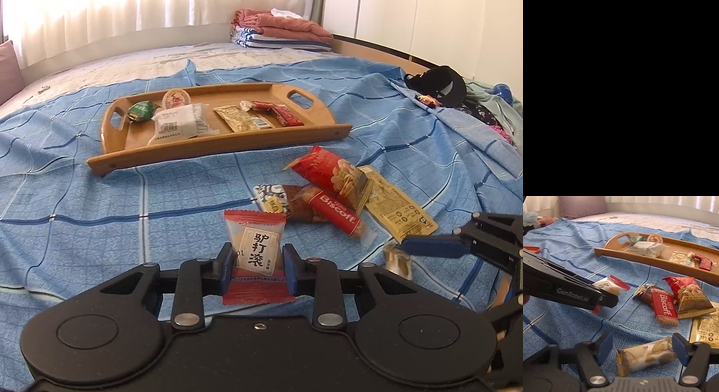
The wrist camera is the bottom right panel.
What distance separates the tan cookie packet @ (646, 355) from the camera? 0.151 m
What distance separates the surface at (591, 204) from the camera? 1.549 m
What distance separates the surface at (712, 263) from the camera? 0.385 m
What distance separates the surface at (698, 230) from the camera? 0.922 m
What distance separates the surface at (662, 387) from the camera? 0.050 m
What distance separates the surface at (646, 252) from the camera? 0.368 m
